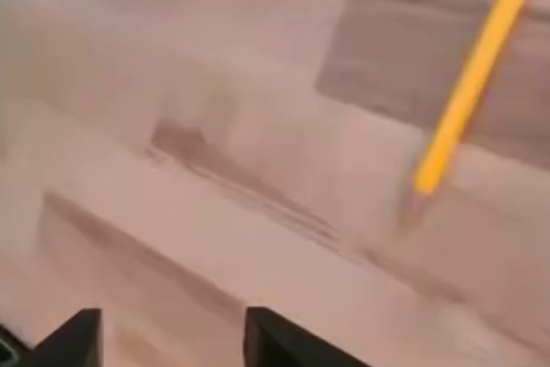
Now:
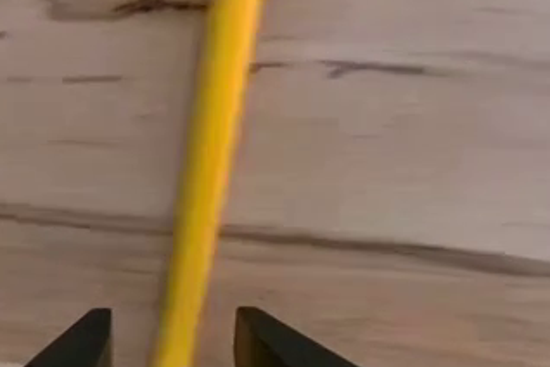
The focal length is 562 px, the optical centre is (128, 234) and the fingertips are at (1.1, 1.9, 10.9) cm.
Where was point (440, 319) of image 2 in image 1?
out of view
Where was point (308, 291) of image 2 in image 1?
out of view
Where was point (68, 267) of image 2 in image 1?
[416, 35]
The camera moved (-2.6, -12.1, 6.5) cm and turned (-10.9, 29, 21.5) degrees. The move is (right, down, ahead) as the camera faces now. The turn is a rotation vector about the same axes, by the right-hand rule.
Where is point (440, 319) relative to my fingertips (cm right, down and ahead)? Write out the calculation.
Match in image 1: out of view, so can't triangulate
Estimated depth ≈ 11.8 cm
Right of the camera = (x − centre x) × depth ÷ focal length = (440 − 128) × 11.8 ÷ 562 = 6.6 cm
Down from the camera = (y − centre y) × depth ÷ focal length = (319 − 234) × 11.8 ÷ 562 = 1.8 cm
Offset = (right, down, depth) − fingertips = (6.6, 1.8, 11.8) − (1.1, 1.9, 10.9) = (5.5, -0.1, 0.9) cm
Between the fingers? no
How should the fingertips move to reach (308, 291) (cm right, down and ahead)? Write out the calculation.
Match in image 1: out of view, so can't triangulate
Estimated depth ≈ 11.7 cm
Right of the camera = (x − centre x) × depth ÷ focal length = (308 − 128) × 11.7 ÷ 562 = 3.7 cm
Down from the camera = (y − centre y) × depth ÷ focal length = (291 − 234) × 11.7 ÷ 562 = 1.2 cm
Offset = (right, down, depth) − fingertips = (3.7, 1.2, 11.7) − (1.1, 1.9, 10.9) = (2.6, -0.7, 0.8) cm
Between the fingers? maybe
